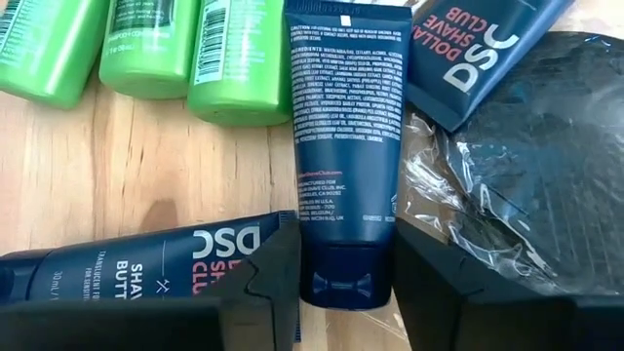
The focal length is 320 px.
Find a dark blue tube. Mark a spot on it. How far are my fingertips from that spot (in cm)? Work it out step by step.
Where the fingertips would meet: pixel (349, 229), depth ≈ 10.9 cm
Dark blue tube: pixel (349, 37), depth ≈ 9.7 cm
Ahead = object depth - fingertip depth = 9.7 - 10.9 = -1.2 cm
Right of the fingertips ≈ -0.1 cm
Down from the fingertips ≈ -6.1 cm
Distance = sqrt(ahead^2 + right^2 + down^2) = sqrt((-1.2)^2 + (-0.1)^2 + (-6.1)^2) = 6.2 cm
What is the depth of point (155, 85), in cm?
11.8
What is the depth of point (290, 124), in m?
0.126
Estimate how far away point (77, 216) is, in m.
0.132
